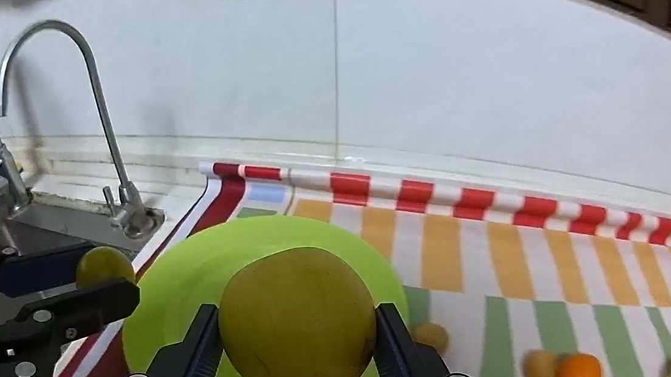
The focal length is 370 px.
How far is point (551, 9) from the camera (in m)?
0.248
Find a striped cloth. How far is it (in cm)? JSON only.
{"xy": [514, 274], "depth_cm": 30.8}
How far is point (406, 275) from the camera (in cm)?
32.1
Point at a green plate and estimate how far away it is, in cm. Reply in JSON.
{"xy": [188, 277], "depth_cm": 31.6}
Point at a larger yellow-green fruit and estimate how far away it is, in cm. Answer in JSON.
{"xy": [296, 318], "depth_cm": 9.6}
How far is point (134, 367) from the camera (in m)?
0.232
